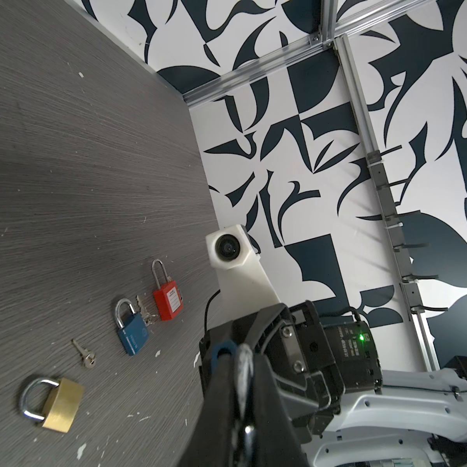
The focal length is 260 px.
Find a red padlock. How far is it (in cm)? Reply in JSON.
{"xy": [169, 302], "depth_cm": 39.9}
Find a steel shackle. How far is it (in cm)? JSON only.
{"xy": [125, 300], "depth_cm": 33.3}
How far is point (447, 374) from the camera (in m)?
0.329
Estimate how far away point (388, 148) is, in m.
0.677
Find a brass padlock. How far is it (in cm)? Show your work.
Position in the image: (65, 396)
Edges: (22, 391), (76, 411)
Size in the image = sqrt((76 - 22)**2 + (411 - 391)**2) = 58 px
Actual size ~ 4.9 cm
Distance from the camera = focal length * actual size / size in the image = 260 * 4.9 / 58 = 22.0 cm
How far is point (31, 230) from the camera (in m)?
0.253
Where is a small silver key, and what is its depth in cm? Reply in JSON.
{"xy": [88, 355], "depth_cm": 27.2}
